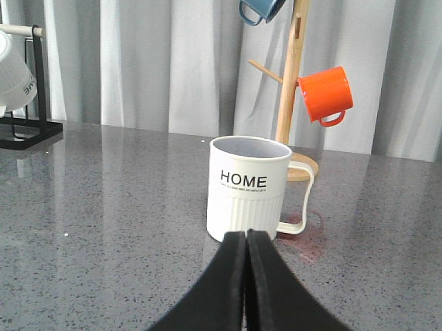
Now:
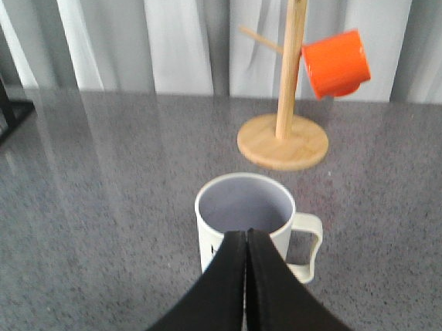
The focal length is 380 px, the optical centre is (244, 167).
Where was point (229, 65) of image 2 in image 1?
[235, 114]
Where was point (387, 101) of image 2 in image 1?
[369, 154]
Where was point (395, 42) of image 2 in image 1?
[373, 100]
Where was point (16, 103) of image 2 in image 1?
[48, 123]
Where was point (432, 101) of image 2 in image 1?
[407, 157]
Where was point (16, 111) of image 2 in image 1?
[48, 127]
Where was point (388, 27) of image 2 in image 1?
[366, 87]
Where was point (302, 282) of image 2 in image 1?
[293, 232]
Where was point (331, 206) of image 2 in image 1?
[322, 202]
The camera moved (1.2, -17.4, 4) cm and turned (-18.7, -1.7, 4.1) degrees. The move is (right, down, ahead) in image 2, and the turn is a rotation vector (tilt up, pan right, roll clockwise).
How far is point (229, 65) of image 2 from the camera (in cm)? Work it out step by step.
Match in image 1: (235, 114)
Lens distortion: small
Corrected for the turn = (235, 114) rotated by (18.7, 1.7, -4.1) degrees = (237, -23)
Disparity in y = -23 - 65 = -88 px
Pixels from centre = -23 - 167 = -190 px
Depth = (focal length · move down - pixels from centre · move ahead) / disparity = (380 · (-17.4) - (-190) · 4) / (-88) = (-6612 - (-760)) / (-88) = -5852 / (-88) = 66.5 cm
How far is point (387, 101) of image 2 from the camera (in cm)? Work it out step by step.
Match in image 1: (369, 154)
Lens distortion: small
Corrected for the turn = (369, 154) rotated by (18.7, 1.7, -4.1) degrees = (385, 12)
Disparity in y = 12 - 101 = -89 px
Pixels from centre = 12 - 167 = -155 px
Depth = (focal length · move down - pixels from centre · move ahead) / disparity = (380 · (-17.4) - (-155) · 4) / (-89) = (-6612 - (-620)) / (-89) = -5992 / (-89) = 67.3 cm
